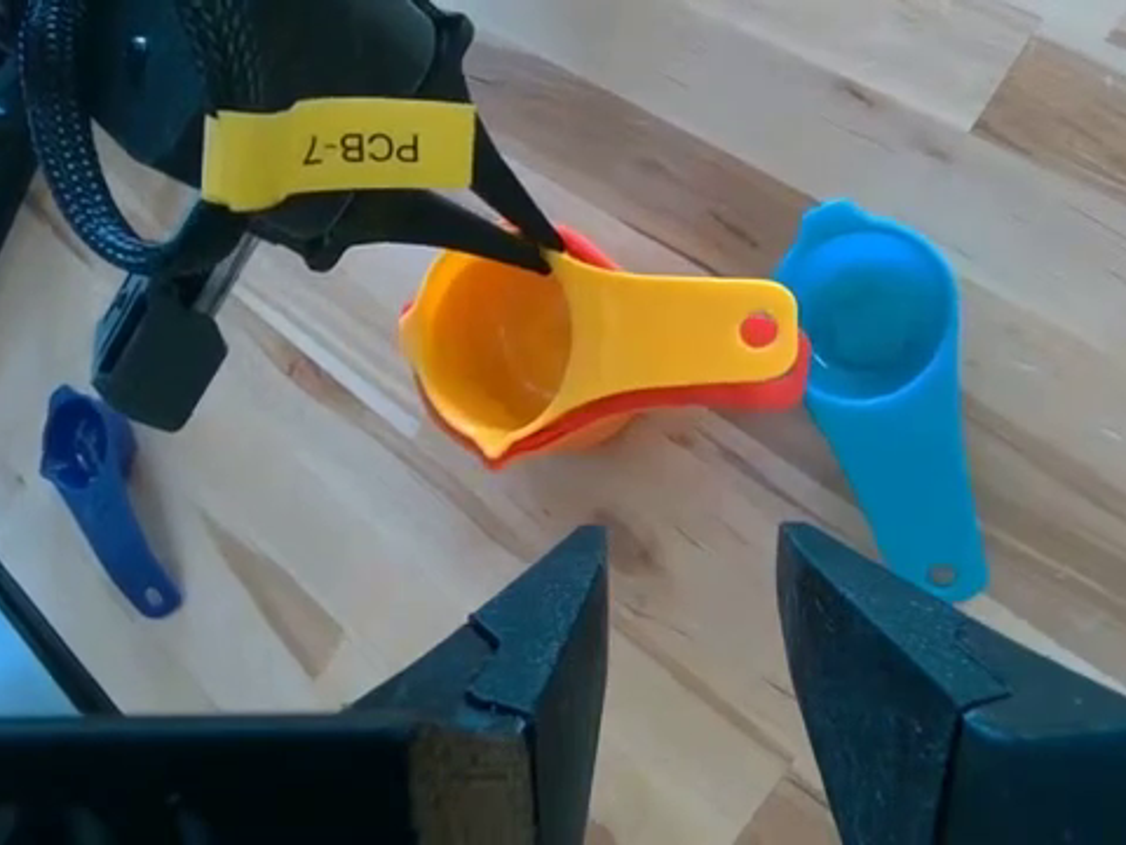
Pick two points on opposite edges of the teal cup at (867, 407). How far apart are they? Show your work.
Physical span: about 4.8 cm
Endpoints: (812, 420), (960, 386)
Span in pixels = sqrt((960 - 812)^2 + (420 - 386)^2) = 152 px
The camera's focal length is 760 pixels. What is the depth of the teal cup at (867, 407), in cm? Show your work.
Depth = focal length * physical span / span in pixels = 760 * 4.8 / 152 = 24.0 cm
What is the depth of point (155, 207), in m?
0.423
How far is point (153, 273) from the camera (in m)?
0.182
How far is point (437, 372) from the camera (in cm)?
27.3
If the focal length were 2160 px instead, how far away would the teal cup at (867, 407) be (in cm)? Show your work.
Depth = focal length * physical span / span in pixels = 2160 * 4.8 / 152 = 68.2 cm
